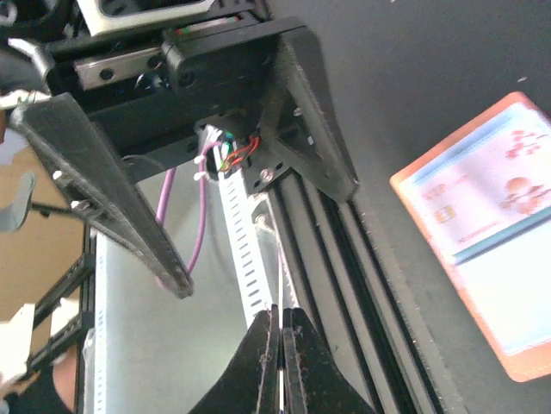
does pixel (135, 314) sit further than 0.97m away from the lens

No.

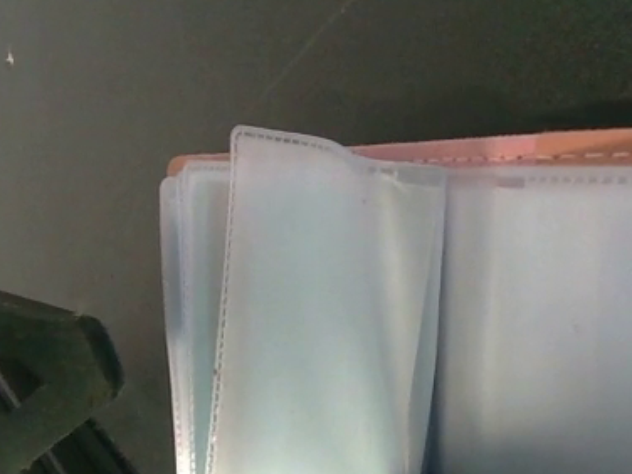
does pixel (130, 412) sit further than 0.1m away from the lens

Yes.

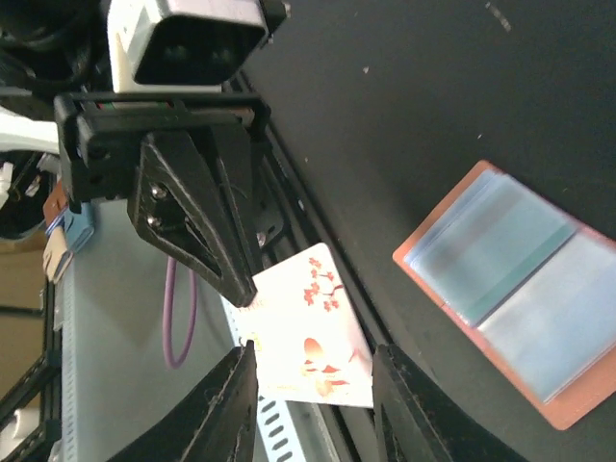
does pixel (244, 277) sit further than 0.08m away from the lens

Yes.

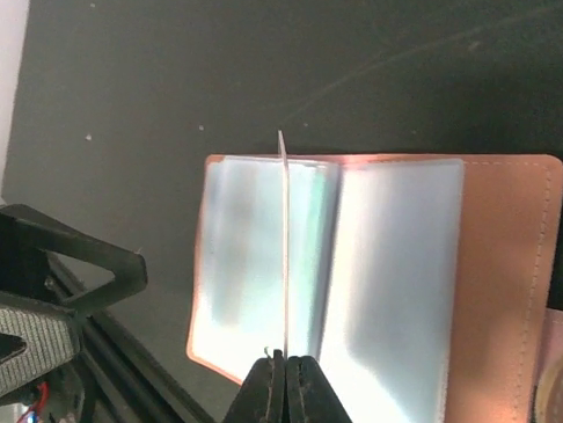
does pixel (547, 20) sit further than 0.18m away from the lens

No.

